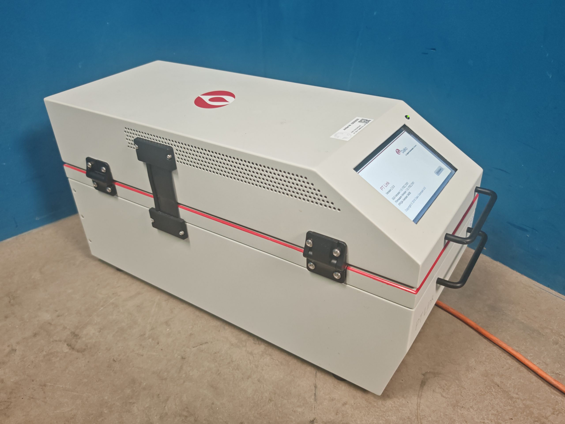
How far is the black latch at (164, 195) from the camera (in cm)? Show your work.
Edge pixels: (152, 141), (172, 235)
Actual size ≈ 14.6 cm
Apparent size = √((172 − 152)² + (235 − 141)²) = 96 px
Focal length ≈ 440 px
Distance = focal length × actual size ÷ apparent size = 440 × 14.6 ÷ 96 = 66.9 cm
